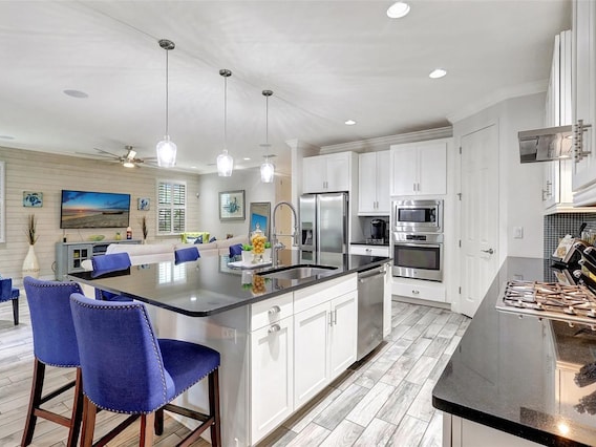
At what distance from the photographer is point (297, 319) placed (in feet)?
6.28

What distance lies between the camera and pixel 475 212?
154 inches

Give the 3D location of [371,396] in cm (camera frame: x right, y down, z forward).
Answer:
(52, 122, 229)

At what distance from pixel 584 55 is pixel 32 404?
113 inches

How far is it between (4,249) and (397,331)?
22.8 ft

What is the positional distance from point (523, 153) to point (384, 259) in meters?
1.56

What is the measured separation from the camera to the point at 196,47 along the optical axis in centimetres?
254

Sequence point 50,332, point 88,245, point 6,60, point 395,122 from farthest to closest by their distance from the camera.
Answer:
point 88,245
point 395,122
point 6,60
point 50,332

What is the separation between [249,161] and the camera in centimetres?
765

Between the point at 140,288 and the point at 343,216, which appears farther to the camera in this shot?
the point at 343,216

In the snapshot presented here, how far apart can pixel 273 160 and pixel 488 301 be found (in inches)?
253

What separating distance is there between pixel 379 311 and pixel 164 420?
1.92 meters

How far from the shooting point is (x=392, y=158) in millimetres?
4862

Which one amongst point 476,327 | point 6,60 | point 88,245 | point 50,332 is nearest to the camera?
point 476,327

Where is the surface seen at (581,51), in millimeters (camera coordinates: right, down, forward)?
(891, -539, 1023)

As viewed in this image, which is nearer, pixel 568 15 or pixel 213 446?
pixel 213 446

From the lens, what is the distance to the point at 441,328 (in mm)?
3677

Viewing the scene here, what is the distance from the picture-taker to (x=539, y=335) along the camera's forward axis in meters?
1.04

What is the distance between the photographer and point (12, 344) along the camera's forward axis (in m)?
3.20

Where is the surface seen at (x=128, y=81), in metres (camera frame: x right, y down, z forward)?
(-1.66, -1.40, 3.16)

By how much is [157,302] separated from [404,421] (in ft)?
5.40

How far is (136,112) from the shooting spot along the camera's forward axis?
4.10m

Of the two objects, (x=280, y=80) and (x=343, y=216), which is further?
(x=343, y=216)
